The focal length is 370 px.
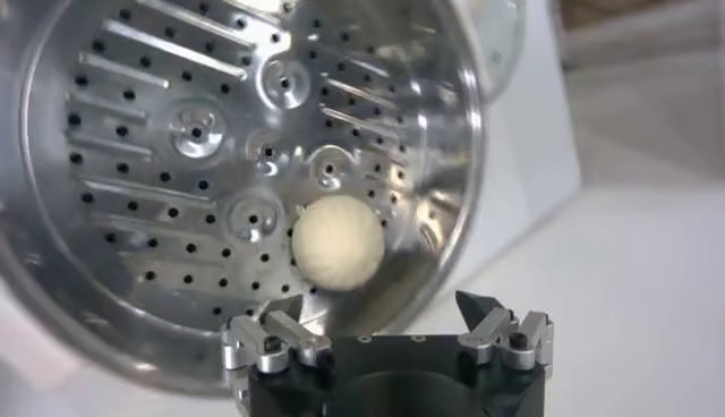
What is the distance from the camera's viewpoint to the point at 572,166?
2.236ft

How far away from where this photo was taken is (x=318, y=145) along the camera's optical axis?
0.297m

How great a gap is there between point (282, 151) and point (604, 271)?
1.627ft

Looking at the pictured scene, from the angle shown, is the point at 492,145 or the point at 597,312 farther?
the point at 492,145

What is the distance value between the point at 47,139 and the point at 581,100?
4.165ft

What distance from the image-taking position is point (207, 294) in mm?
275

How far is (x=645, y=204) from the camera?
62.2 centimetres

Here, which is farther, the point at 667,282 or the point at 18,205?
the point at 667,282

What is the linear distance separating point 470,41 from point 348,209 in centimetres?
14.7

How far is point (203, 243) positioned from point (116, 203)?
0.060m

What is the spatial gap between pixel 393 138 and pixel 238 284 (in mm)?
173

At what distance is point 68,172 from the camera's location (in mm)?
227

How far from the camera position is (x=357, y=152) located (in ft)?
1.020

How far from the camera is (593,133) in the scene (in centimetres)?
91.7

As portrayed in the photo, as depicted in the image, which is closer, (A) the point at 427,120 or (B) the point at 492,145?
(A) the point at 427,120

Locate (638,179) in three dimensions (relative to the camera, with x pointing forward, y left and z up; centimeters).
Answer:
(68.8, -50.8, 6.7)

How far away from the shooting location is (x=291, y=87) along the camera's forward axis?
28.3 cm

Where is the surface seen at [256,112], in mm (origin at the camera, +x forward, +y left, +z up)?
(274, 80, 76)

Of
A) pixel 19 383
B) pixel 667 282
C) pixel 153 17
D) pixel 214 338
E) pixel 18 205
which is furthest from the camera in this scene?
pixel 667 282

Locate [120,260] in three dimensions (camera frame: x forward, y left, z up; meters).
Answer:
(0.247, 0.163, -0.030)

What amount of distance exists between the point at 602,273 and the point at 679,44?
93.6 cm

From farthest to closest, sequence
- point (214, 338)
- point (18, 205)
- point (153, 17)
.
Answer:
point (214, 338), point (153, 17), point (18, 205)

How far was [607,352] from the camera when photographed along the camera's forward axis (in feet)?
1.414
